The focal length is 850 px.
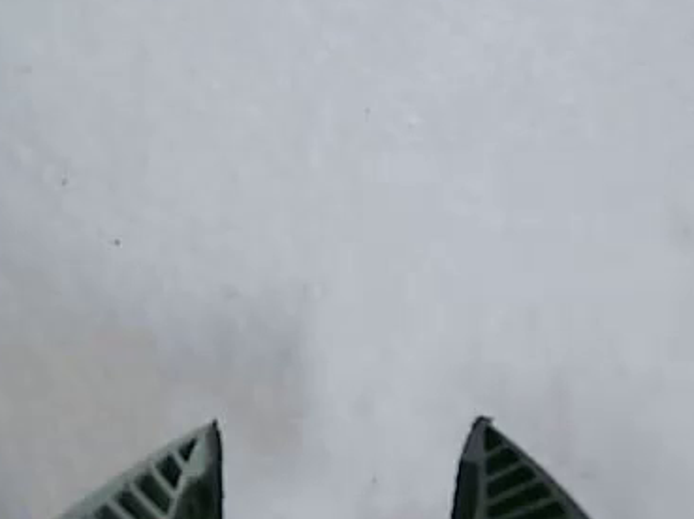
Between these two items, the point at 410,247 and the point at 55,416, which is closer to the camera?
the point at 55,416

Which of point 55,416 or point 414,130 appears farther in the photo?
point 414,130

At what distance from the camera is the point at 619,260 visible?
0.587ft

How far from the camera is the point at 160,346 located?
0.15 metres

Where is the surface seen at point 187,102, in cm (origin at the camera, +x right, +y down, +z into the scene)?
(-3.2, -3.2, 17.2)

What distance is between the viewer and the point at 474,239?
174 millimetres

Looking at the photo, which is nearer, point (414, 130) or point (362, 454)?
point (362, 454)

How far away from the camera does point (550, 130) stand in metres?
0.19

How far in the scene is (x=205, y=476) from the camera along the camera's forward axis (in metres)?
0.12

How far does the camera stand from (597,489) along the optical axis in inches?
6.41

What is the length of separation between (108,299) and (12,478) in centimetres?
3.6

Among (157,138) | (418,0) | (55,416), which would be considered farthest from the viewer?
(418,0)

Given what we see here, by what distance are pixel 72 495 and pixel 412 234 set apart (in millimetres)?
81

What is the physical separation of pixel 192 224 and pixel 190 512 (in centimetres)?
6.7

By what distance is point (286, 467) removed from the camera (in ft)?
0.50

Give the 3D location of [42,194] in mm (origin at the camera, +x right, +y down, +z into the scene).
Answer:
(-58, -13, 159)

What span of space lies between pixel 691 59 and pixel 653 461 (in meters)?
0.09

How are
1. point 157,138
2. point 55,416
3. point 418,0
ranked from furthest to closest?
point 418,0
point 157,138
point 55,416

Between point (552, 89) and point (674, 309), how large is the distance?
0.170ft

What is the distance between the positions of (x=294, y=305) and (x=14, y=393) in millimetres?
54

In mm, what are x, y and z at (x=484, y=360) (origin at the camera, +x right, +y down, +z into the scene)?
(26, 19, 166)

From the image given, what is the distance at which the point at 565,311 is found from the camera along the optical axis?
0.17 meters

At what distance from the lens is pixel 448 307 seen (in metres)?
0.17
